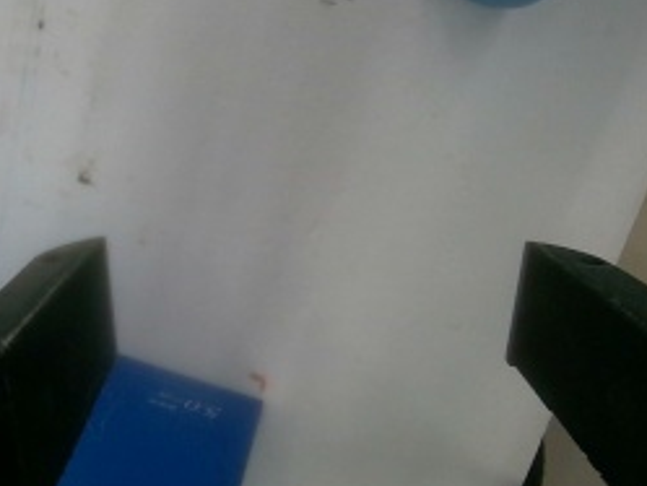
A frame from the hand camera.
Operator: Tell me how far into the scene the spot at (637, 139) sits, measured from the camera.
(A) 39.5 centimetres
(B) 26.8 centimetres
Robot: (B)
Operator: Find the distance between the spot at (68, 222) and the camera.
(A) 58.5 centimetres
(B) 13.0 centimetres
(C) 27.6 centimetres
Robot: (C)
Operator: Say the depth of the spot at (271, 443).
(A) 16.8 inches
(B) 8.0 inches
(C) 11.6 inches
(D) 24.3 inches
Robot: (C)
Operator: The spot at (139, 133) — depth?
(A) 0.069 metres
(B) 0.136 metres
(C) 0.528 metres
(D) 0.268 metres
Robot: (D)
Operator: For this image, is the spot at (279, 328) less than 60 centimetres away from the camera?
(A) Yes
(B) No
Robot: (A)
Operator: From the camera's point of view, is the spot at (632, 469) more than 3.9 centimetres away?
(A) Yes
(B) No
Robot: (A)
